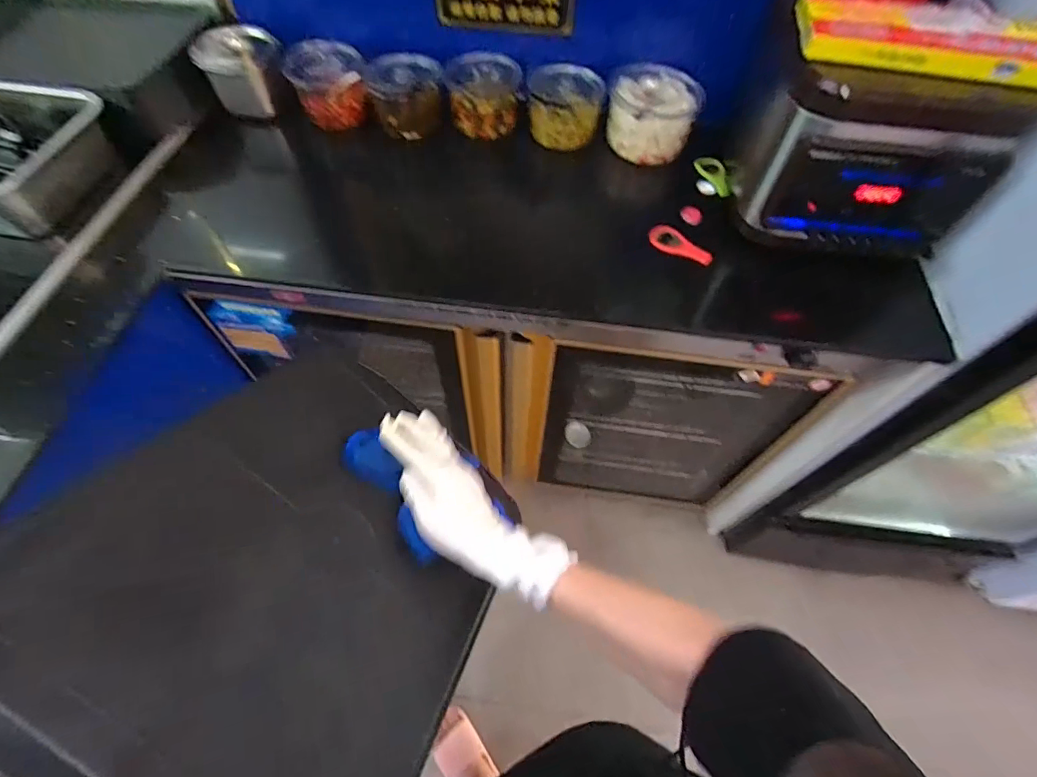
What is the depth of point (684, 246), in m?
0.725
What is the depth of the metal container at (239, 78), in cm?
86.1
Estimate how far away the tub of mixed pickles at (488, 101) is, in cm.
86.4
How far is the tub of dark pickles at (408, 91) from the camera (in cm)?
85.7
